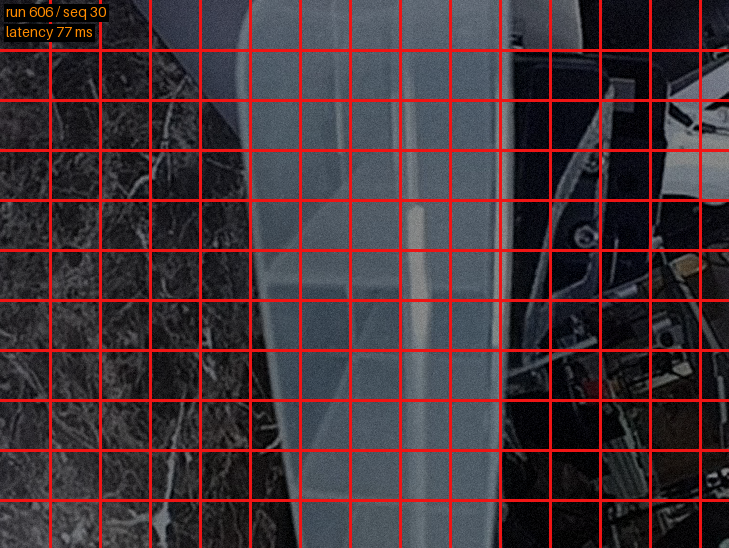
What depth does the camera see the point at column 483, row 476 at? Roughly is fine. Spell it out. seven centimetres
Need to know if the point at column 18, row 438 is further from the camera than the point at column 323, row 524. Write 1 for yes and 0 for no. 1
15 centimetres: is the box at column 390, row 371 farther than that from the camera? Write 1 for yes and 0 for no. 0
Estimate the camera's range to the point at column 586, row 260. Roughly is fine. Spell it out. sixteen centimetres
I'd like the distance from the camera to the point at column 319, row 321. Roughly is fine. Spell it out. six centimetres
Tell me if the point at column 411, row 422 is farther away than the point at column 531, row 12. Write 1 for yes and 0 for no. 0
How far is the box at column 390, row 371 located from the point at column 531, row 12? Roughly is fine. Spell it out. fourteen centimetres
